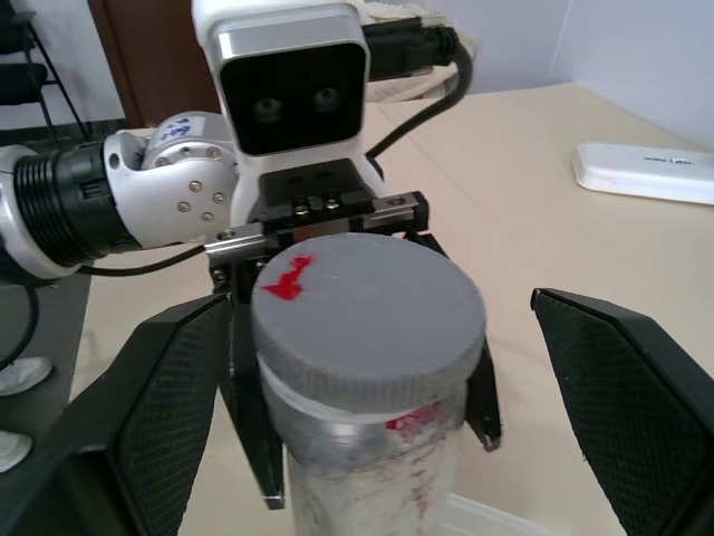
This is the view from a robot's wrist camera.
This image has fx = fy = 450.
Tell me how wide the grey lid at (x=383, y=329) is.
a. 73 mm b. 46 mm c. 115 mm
b. 46 mm
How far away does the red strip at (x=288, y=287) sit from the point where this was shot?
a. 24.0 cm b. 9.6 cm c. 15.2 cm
b. 9.6 cm
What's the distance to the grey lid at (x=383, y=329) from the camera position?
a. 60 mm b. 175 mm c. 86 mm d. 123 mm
c. 86 mm
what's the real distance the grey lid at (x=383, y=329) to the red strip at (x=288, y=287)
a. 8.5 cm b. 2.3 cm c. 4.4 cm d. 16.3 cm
b. 2.3 cm
